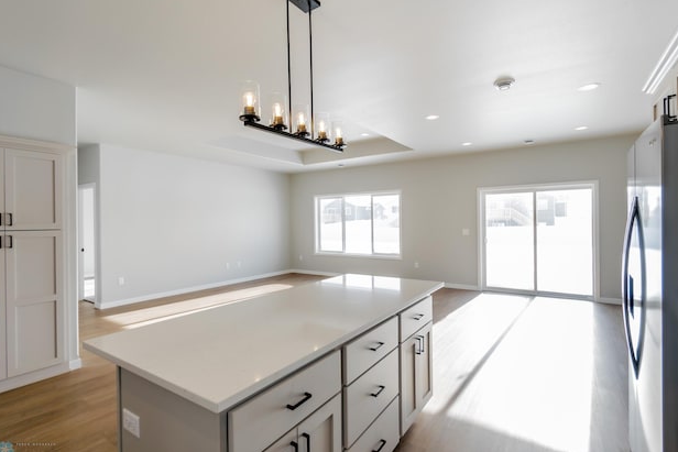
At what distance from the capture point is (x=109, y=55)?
8.30 ft

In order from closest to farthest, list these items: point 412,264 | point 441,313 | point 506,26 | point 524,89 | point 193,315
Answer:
point 193,315, point 506,26, point 524,89, point 441,313, point 412,264

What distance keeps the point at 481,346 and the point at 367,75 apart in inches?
116

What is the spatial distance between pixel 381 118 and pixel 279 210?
4.75 m

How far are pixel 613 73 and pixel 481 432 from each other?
3089 mm

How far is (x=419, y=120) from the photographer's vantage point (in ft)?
13.6

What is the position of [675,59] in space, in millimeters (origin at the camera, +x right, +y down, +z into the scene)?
(2534, -1252, 2490)

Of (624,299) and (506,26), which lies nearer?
(624,299)

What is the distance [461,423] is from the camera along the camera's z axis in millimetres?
2238

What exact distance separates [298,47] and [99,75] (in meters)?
1.78

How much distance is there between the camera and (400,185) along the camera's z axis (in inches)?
275

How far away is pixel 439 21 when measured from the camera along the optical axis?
6.94 feet

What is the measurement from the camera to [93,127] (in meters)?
4.31

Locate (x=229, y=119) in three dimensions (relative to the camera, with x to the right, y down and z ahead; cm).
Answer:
(-137, -133, 418)

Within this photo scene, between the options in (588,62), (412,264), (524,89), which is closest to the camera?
(588,62)

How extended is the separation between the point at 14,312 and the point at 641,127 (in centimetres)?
728

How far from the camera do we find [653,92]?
321cm

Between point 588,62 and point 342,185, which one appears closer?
point 588,62

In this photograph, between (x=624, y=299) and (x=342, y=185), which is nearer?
(x=624, y=299)

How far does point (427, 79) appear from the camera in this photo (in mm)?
2980

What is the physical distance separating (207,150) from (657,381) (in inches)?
233

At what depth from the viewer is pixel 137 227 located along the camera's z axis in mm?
5577

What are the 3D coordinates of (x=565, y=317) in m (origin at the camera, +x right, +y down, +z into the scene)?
(3.05, 1.23, 4.49)
